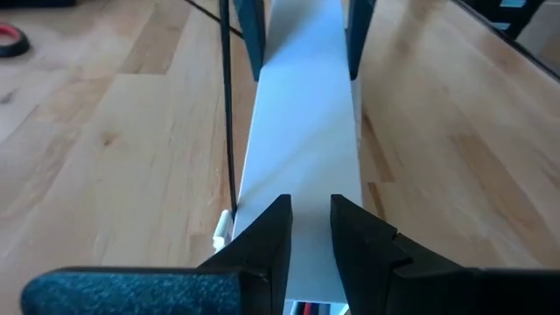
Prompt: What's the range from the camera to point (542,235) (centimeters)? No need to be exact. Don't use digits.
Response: Sixteen centimetres

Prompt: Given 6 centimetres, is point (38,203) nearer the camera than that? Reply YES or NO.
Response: NO

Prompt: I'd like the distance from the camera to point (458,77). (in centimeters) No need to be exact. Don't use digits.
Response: Twenty-seven centimetres

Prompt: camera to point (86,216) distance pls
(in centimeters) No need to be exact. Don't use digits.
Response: Fifteen centimetres

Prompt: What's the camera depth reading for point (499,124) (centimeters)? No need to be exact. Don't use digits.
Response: Twenty-three centimetres

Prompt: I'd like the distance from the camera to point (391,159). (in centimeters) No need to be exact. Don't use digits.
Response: Nineteen centimetres

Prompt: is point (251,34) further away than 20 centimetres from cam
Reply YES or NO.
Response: NO

